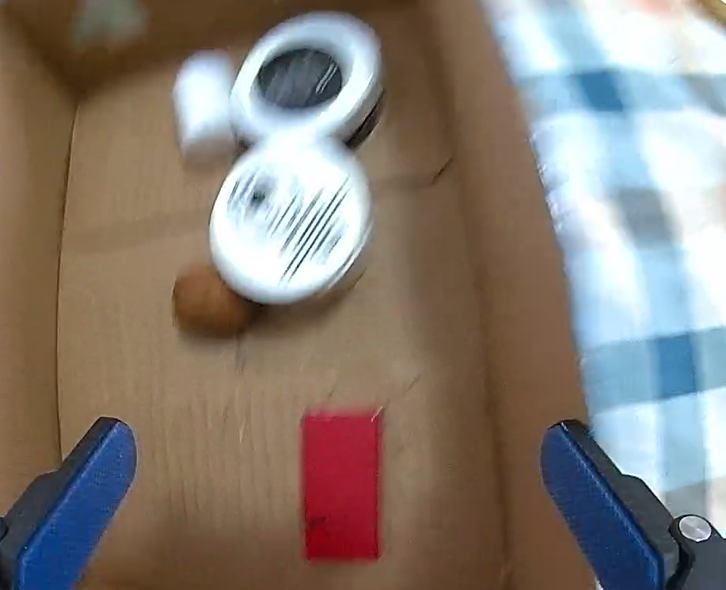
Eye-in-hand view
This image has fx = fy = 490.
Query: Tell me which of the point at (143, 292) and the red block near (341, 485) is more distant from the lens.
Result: point at (143, 292)
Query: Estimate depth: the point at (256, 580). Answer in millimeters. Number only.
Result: 226
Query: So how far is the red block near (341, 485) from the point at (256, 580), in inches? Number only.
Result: 3.0
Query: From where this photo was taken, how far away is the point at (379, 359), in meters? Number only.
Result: 0.238
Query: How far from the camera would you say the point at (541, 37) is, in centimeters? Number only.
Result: 25.5
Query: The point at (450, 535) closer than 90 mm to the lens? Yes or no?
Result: no
